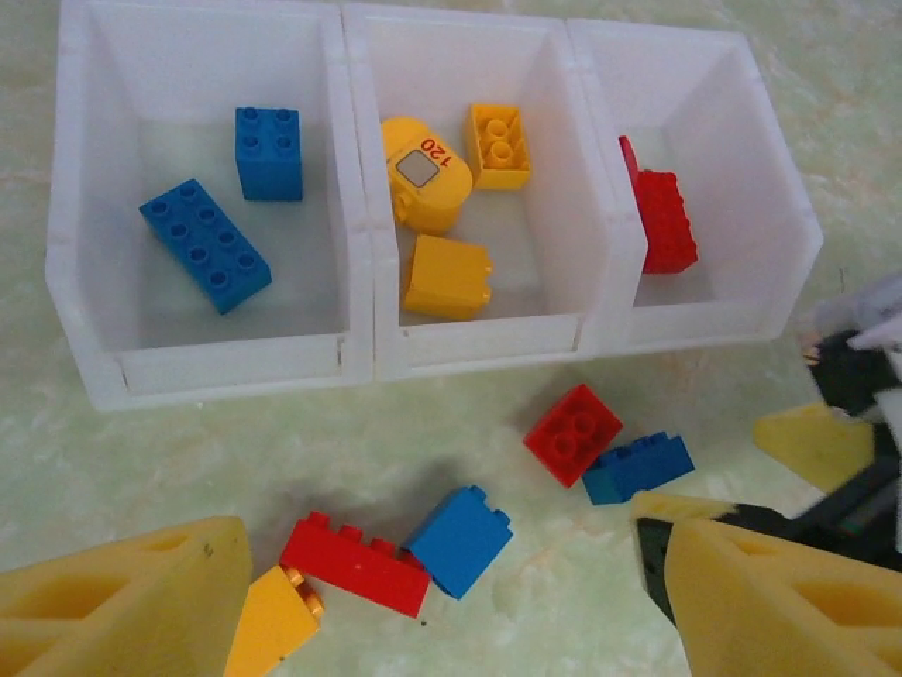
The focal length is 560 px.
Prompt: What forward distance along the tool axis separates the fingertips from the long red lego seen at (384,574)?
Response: 8.9 cm

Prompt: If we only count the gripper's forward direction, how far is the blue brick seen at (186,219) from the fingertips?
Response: 20.0 cm

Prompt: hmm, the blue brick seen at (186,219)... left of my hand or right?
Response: left

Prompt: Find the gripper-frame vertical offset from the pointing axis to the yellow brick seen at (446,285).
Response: down 4.3 cm

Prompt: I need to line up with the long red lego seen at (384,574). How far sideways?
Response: left 3.2 cm

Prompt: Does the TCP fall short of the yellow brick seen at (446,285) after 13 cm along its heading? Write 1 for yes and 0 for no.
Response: 1

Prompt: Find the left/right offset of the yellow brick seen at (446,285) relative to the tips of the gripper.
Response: left 0.7 cm

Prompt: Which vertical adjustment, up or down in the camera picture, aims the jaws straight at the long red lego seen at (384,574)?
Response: down

